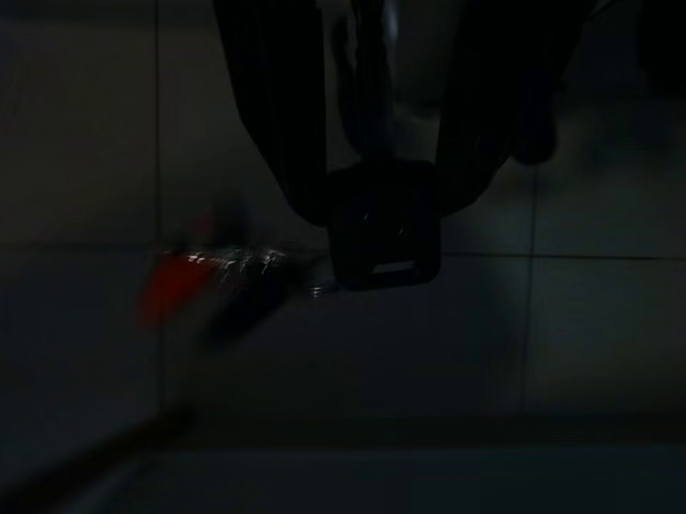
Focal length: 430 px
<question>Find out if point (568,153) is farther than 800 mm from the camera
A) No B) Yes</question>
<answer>A</answer>
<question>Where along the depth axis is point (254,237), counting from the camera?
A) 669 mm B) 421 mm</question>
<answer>A</answer>
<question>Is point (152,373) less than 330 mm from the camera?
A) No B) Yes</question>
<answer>A</answer>
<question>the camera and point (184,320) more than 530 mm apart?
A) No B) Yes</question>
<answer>B</answer>
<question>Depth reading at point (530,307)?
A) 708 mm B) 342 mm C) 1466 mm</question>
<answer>A</answer>
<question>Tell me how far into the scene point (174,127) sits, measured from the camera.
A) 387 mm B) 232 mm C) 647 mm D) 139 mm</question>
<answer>C</answer>
